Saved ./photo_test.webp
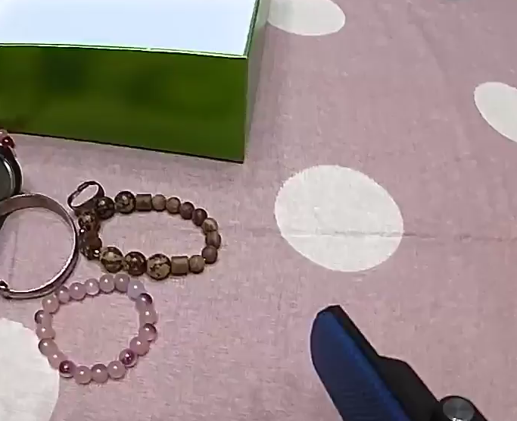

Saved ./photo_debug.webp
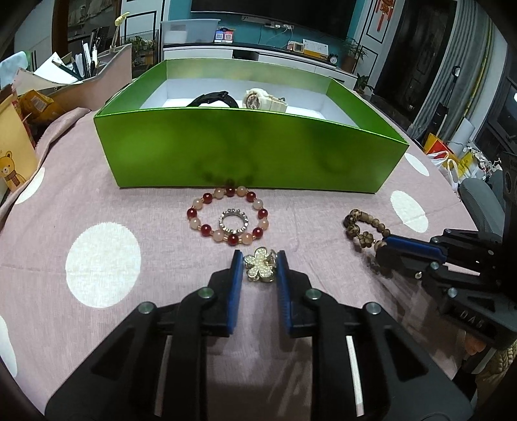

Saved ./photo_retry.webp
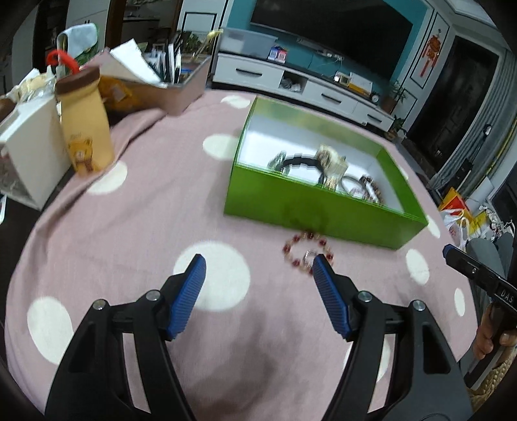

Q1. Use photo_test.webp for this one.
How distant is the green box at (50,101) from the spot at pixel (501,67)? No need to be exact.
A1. 36 cm

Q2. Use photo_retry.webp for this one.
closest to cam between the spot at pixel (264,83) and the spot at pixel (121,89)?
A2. the spot at pixel (121,89)

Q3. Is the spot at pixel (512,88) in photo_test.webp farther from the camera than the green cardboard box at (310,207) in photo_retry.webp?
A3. yes

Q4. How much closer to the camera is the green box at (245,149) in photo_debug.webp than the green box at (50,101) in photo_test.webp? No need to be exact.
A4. 10 cm

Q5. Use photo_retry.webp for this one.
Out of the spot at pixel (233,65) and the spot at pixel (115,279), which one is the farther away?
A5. the spot at pixel (233,65)

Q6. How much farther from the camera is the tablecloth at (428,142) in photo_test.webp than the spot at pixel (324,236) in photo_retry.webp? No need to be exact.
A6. 5 cm

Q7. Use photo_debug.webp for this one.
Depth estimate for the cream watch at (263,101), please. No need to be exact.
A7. 23 cm

